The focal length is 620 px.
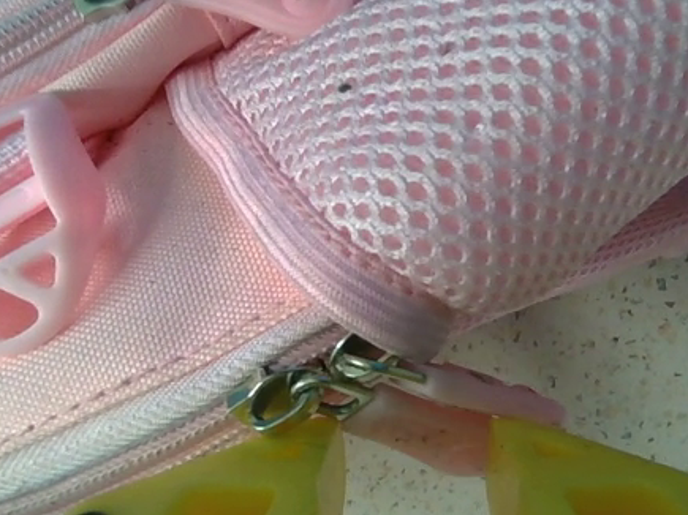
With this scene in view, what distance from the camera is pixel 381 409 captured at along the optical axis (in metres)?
0.10

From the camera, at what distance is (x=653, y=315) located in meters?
0.20

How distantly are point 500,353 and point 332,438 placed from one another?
6.42 inches

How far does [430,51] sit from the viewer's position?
3.69 inches

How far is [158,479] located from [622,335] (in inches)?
7.06

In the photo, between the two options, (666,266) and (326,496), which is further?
(666,266)

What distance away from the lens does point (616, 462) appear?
0.237 ft

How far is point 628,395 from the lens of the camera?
0.20m

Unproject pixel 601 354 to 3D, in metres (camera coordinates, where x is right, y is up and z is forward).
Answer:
(0.091, -0.034, 0.212)

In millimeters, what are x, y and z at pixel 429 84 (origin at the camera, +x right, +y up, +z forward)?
(13, 26, 92)

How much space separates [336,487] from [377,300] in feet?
0.09

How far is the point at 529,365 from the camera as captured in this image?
22.8cm

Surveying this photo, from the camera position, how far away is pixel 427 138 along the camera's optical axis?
9.0cm

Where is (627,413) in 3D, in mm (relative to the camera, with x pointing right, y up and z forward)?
(95, -52, 201)

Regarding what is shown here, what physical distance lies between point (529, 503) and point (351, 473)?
20.7cm

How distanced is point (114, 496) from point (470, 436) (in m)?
0.06

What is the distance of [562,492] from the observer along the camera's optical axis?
68mm

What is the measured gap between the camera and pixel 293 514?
67mm

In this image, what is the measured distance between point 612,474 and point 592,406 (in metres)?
0.15
